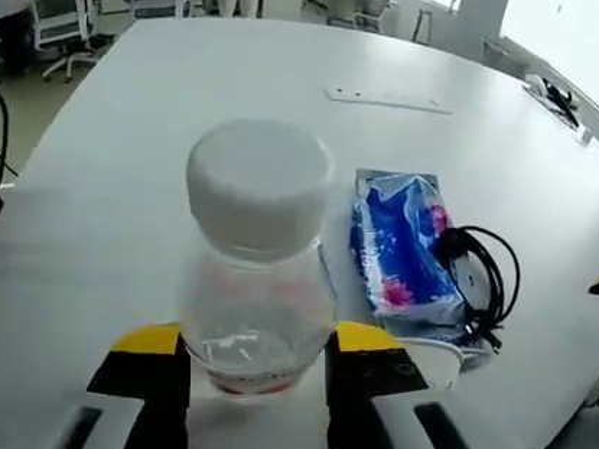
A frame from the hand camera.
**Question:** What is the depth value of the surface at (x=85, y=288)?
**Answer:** It's roughly 0.198m from the lens.

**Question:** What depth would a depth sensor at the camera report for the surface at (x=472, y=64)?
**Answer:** About 1.059m.

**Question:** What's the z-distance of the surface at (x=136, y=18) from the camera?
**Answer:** 1.805m.

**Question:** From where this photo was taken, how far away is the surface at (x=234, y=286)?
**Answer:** It's 0.077m away.

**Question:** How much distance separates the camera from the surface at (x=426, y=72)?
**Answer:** Maybe 0.733m.

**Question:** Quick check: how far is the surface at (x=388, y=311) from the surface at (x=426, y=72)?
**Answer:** Looks like 0.771m.

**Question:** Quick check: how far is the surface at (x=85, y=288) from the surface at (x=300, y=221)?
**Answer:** Estimated: 0.225m.

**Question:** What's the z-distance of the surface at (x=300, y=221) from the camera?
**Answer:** Approximately 0.063m.

